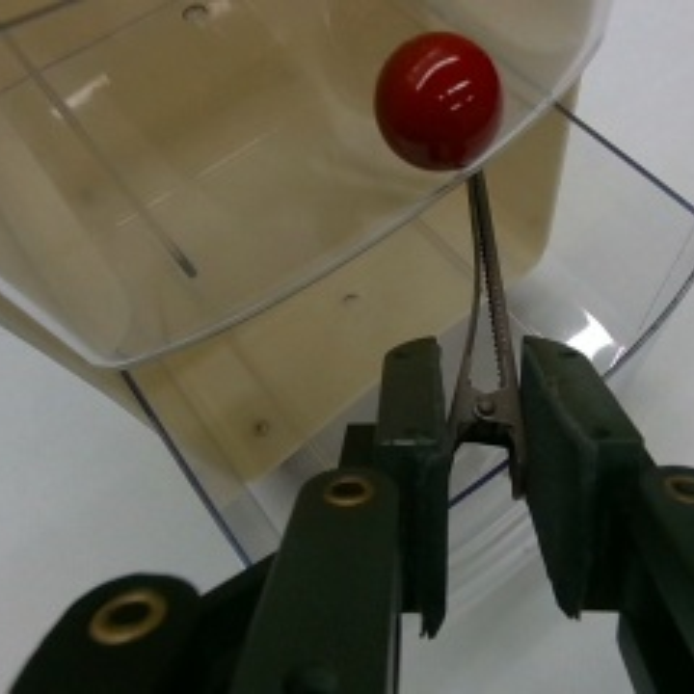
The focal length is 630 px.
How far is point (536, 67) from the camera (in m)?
0.133
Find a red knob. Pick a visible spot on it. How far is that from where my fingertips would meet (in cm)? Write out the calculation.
Where the fingertips would meet: pixel (481, 389), depth ≈ 11.4 cm
Red knob: pixel (438, 99), depth ≈ 8.1 cm
Ahead = object depth - fingertip depth = 8.1 - 11.4 = -3.3 cm
Right of the fingertips ≈ -0.8 cm
Down from the fingertips ≈ -4.0 cm
Straight-line distance = sqrt(ahead^2 + right^2 + down^2) = sqrt((-3.3)^2 + (-0.8)^2 + (-4.0)^2) = 5.2 cm
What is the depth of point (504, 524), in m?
0.197
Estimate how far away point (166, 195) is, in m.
0.234
